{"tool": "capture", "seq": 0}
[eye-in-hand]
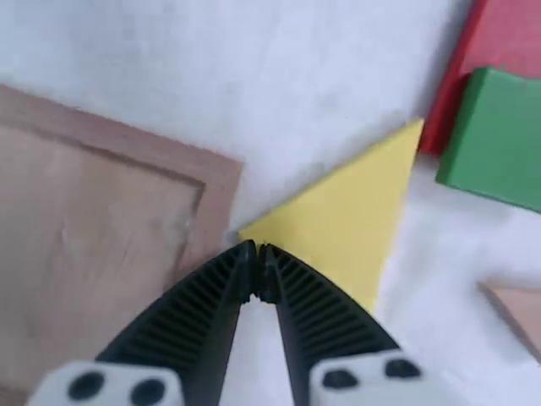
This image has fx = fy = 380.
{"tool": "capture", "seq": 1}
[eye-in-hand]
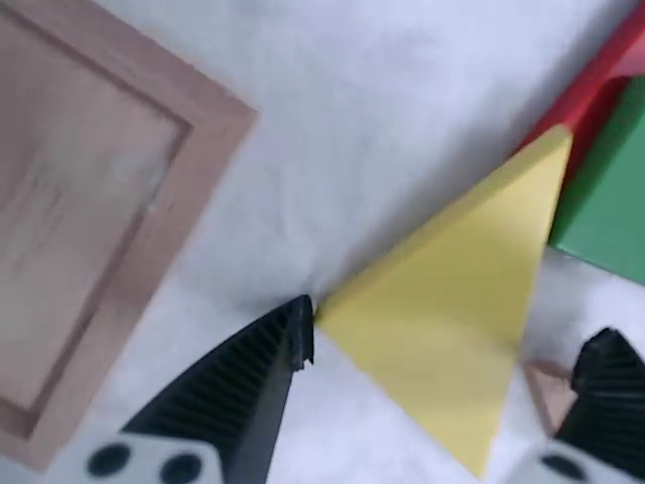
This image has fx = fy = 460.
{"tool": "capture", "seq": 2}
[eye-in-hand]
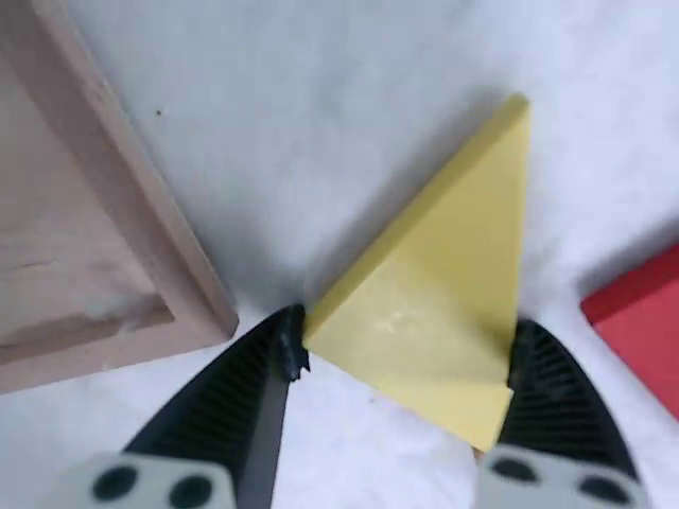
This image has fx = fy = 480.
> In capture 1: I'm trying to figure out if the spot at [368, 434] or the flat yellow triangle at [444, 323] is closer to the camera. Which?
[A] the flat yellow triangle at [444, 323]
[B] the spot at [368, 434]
[A]
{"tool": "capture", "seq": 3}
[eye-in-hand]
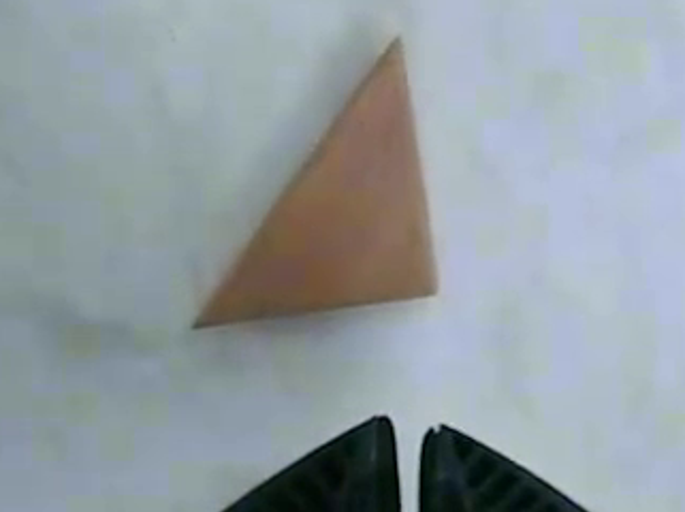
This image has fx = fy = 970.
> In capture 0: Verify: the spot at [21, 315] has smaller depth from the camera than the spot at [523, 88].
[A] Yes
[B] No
[B]
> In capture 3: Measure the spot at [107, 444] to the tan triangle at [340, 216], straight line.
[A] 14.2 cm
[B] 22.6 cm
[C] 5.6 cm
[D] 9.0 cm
[C]
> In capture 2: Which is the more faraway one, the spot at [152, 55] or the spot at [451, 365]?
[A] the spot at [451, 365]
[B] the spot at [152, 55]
[A]
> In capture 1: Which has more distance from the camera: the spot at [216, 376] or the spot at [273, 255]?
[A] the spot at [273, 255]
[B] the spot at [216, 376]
[A]
